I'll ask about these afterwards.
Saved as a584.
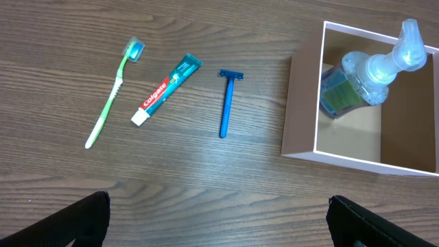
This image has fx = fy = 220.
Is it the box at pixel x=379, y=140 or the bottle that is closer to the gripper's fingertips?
The bottle.

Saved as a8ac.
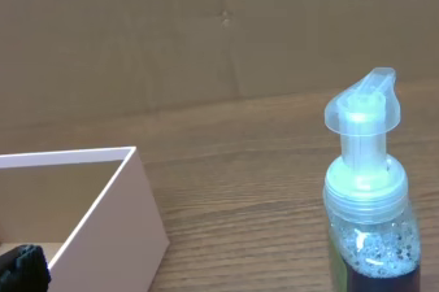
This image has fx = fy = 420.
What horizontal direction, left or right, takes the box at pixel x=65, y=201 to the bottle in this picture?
Right.

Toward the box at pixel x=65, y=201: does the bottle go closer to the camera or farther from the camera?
Farther.

